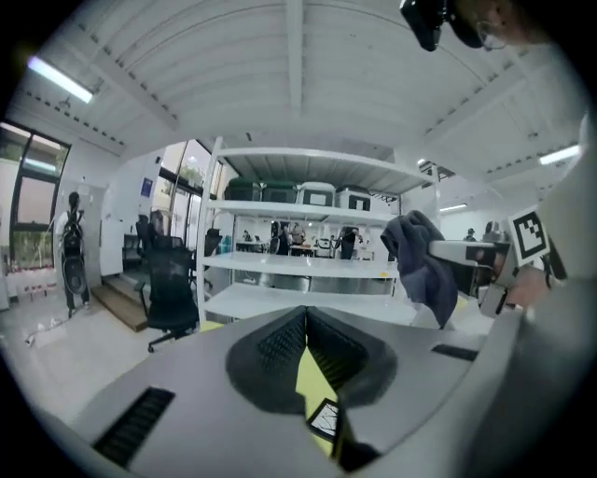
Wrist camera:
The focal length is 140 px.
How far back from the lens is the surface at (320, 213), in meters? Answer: 0.93
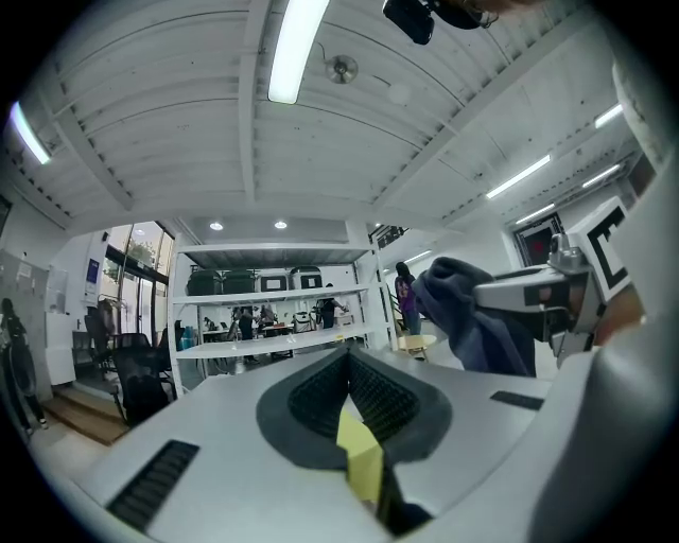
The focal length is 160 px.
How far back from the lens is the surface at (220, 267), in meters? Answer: 1.56
